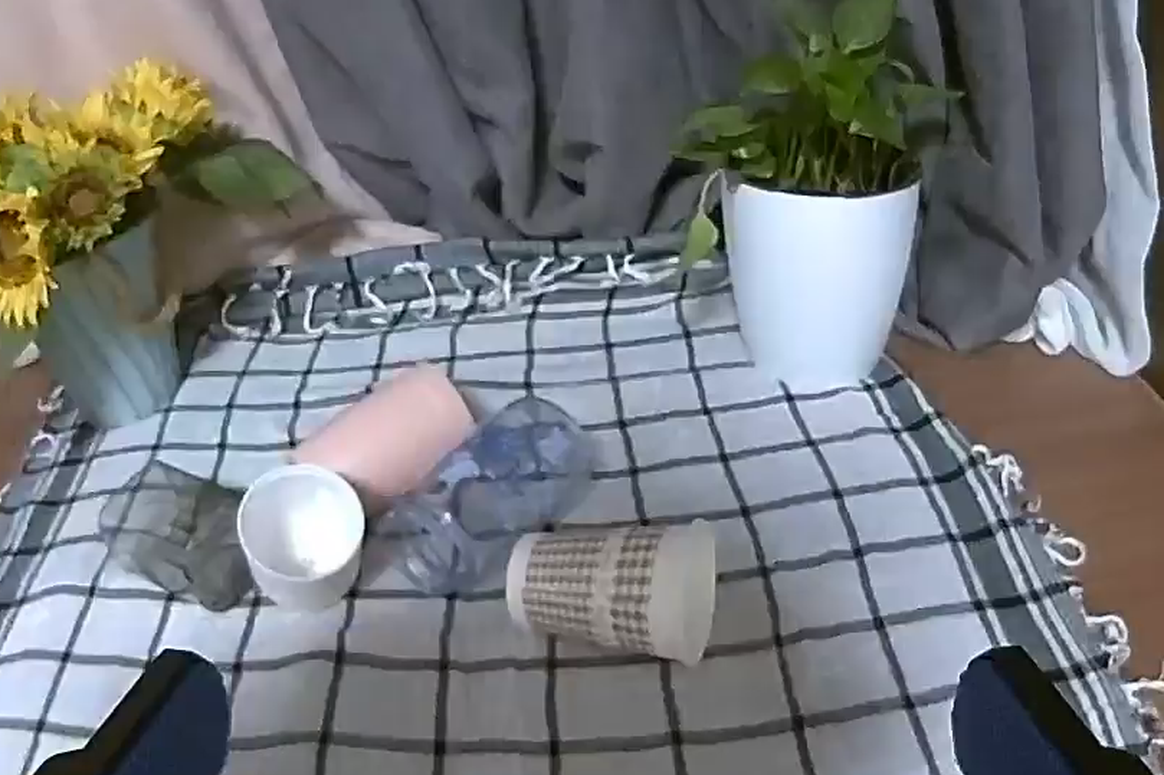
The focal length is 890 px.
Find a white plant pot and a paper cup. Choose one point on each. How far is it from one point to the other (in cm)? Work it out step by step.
White plant pot: pixel (820, 266), depth ≈ 56.0 cm
Paper cup: pixel (636, 584), depth ≈ 40.3 cm
Difference in the image plane ≈ 21.5 cm
Depth difference = 56.0 - 40.3 = 15.7 cm
Total distance = √(difference in the image plane² + depth difference²) = √(21.5² + 15.7²) = 26.6 cm
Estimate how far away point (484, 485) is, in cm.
46.7
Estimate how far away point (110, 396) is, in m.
0.634
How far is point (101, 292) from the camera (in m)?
0.576
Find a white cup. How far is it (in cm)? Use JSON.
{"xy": [301, 519], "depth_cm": 45.1}
